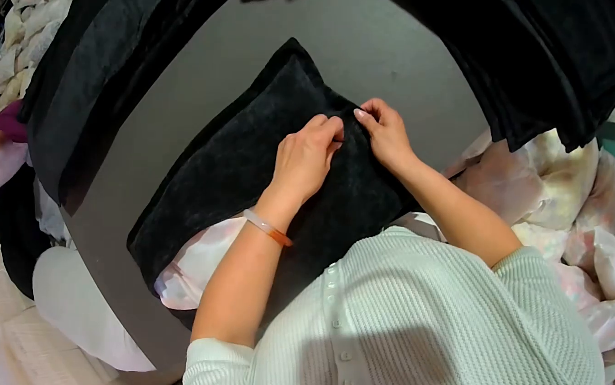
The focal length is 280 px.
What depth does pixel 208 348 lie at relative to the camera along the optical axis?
257mm

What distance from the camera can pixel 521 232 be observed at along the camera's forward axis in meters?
0.95

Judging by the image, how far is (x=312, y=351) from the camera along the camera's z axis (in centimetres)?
22.5

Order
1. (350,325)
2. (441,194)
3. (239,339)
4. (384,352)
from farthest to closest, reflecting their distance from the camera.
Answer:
(441,194) → (239,339) → (350,325) → (384,352)

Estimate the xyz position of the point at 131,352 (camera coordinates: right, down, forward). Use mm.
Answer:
(-813, 741, 958)

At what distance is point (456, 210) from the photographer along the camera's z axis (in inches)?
12.36

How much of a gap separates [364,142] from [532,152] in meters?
0.97

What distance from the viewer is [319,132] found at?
1.108ft

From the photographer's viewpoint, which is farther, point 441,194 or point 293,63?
point 293,63

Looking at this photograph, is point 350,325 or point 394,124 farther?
point 394,124

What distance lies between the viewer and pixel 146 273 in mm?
431

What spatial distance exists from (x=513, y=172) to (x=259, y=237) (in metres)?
1.02

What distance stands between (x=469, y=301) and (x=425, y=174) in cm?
18.2

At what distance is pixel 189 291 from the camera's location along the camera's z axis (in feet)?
1.40

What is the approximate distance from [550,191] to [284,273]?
1.11 metres

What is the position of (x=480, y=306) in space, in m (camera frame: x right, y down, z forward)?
(0.143, 0.090, 0.184)

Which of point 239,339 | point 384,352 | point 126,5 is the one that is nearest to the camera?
point 384,352

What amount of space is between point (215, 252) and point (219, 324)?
0.393 feet

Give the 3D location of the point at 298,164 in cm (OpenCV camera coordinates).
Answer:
(-1.0, -3.3, 32.6)

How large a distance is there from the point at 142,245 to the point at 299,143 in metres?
0.35

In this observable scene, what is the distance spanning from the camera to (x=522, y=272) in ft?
0.73

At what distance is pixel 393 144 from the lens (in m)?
0.35
